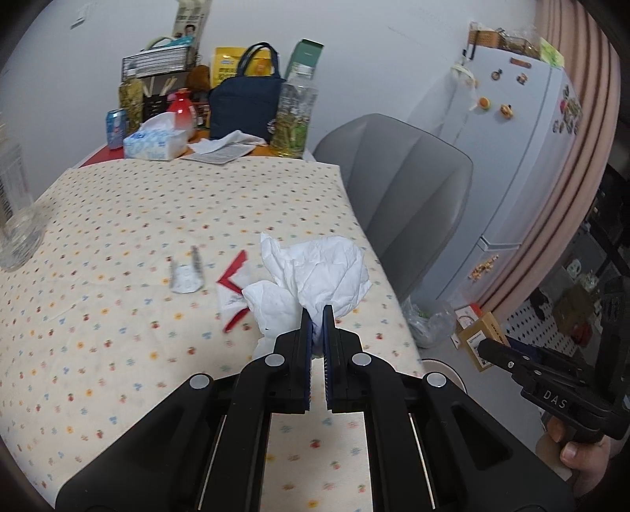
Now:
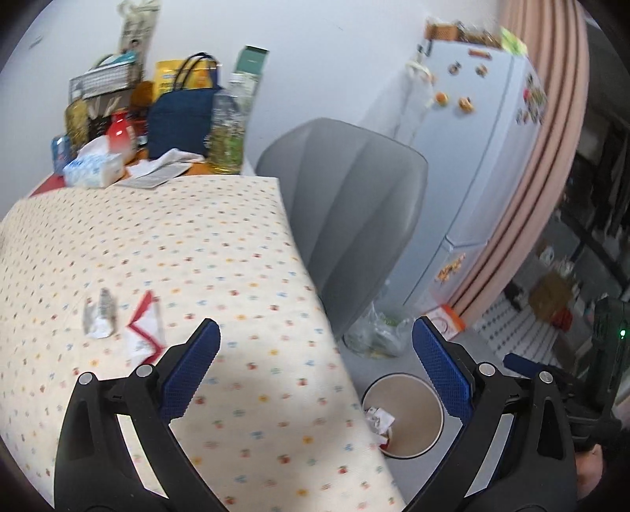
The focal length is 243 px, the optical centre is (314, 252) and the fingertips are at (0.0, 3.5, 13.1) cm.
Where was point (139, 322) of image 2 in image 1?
[231, 278]
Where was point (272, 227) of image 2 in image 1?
[341, 208]
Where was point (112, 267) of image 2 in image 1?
[192, 230]
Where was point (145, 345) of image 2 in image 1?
[238, 299]
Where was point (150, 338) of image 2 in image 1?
[243, 293]
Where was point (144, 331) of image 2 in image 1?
[238, 287]
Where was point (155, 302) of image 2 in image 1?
[246, 262]
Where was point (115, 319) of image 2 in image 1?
[202, 276]
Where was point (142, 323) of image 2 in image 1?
[235, 279]
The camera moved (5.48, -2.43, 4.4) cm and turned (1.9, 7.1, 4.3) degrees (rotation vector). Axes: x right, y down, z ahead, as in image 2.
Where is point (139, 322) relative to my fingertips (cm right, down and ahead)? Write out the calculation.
Same point in image 1: (231, 278)
Lens distortion: too large to triangulate
Depth by eye ≈ 17.1 cm
Right of the camera ≈ -15.9 cm
Down from the camera ≈ 6.4 cm
From the fingertips = (right, down, depth) - fingertips = (-15.9, 6.4, 17.1) - (0.0, 3.5, 13.1) = (-15.9, 2.9, 4.0) cm
Between the fingers? no
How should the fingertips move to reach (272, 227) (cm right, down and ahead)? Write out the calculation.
Same point in image 1: (341, 208)
Lens distortion: small
Corrected for the turn = (341, 208) rotated by (-1.9, -7.1, -4.3) degrees = (308, 216)
Parallax in x = 308 - 272 = 36 px
Pixels from centre = 308 - 314 = -6 px
Depth = (focal length × move right - pixels from centre × move ahead) / parallax = (243 × 5.48 - (-6) × 4.4) / 36 = (1331.64 - (-26.4)) / 36 = 1358.04 / 36 = 37.7 cm
Right of the camera ≈ -6.7 cm
Down from the camera ≈ -4.0 cm
From the fingertips = (right, down, depth) - fingertips = (-6.7, -4.0, 37.7) - (0.0, 3.5, 13.1) = (-6.7, -7.5, 24.6) cm
Between the fingers? no
